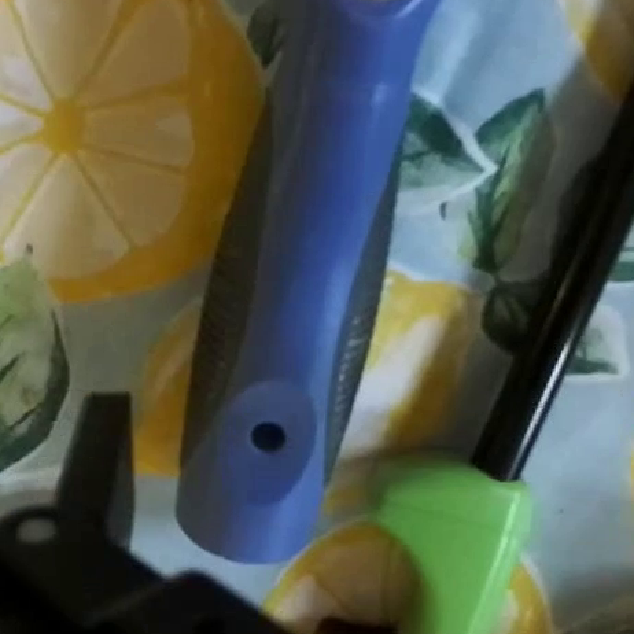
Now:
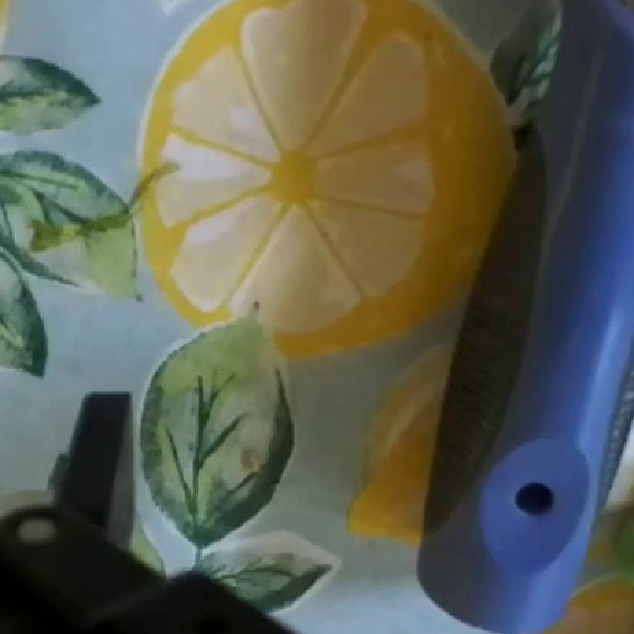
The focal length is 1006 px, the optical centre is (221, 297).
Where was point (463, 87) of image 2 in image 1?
[223, 48]
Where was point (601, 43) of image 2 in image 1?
[321, 10]
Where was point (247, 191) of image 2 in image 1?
[20, 138]
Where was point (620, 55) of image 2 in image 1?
[336, 23]
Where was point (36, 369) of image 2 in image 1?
out of view
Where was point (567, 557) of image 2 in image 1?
[301, 493]
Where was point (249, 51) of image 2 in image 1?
[21, 2]
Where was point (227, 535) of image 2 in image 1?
[6, 469]
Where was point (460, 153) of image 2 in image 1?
[221, 111]
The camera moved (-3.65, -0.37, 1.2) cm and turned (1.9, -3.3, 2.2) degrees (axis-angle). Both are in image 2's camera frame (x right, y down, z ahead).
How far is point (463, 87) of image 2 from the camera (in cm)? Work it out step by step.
In image 1: (223, 48)
Lens distortion: small
Corrected for the turn = (223, 48) rotated by (-1.9, 3.3, -2.2) degrees = (272, 82)
Disparity in x = 272 − 463 = -191 px
Pixels from centre = 272 − 221 = 51 px
Depth = (focal length × move right − pixels from centre × move ahead) ÷ disparity = (1006 × (-3.65) − 51 × 1.2) ÷ (-191) = (-3671.9 − 61.2) ÷ (-191) = -3733.1 ÷ (-191) = 19.5 cm
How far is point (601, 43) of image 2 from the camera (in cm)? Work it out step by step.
In image 1: (321, 10)
Lens distortion: small
Corrected for the turn = (321, 10) rotated by (-1.9, 3.3, -2.2) degrees = (368, 39)
Disparity in x = 368 − 601 = -233 px
Pixels from centre = 368 − 221 = 147 px
Depth = (focal length × move right − pixels from centre × move ahead) ÷ disparity = (1006 × (-3.65) − 147 × 1.2) ÷ (-233) = (-3671.9 − 176.4) ÷ (-233) = -3848.3 ÷ (-233) = 16.5 cm
